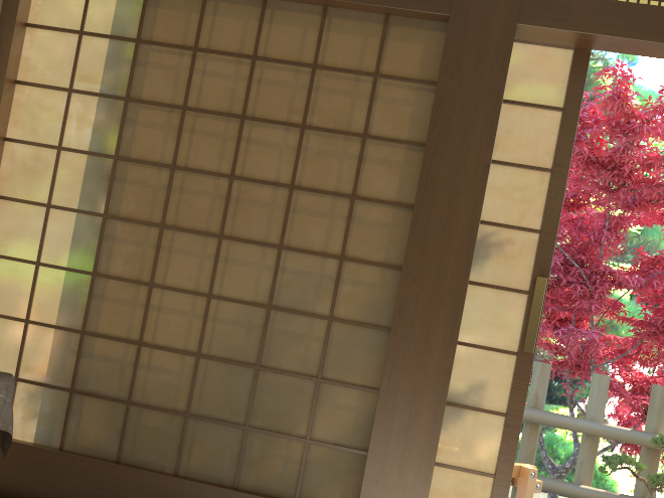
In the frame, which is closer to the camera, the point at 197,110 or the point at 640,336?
the point at 197,110

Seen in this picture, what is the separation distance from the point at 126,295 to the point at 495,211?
1.56 meters

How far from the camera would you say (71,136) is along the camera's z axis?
12.4 ft

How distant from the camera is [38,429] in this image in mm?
3699

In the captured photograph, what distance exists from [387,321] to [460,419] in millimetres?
499

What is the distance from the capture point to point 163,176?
12.2ft

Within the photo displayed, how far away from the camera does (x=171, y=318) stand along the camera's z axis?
12.0ft

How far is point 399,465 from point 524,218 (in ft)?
3.64

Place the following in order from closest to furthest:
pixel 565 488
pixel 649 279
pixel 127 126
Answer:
pixel 127 126, pixel 565 488, pixel 649 279

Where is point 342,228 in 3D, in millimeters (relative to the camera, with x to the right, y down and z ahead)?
(42, -80, 3616)

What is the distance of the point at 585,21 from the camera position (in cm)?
348

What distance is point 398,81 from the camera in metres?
3.64

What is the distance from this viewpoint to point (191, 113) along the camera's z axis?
12.3ft

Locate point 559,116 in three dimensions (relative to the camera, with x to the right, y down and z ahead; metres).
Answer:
(0.92, -0.53, 3.66)

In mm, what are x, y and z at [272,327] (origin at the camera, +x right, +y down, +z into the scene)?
(-244, 320, 3617)

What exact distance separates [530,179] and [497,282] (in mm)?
435

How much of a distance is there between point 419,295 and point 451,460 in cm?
70

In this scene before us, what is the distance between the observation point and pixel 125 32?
380 cm

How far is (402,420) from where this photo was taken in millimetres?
3426

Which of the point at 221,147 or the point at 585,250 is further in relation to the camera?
the point at 585,250

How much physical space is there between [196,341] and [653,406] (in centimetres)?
364

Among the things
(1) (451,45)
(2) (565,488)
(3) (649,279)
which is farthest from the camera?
(3) (649,279)

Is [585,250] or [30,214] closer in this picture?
[30,214]
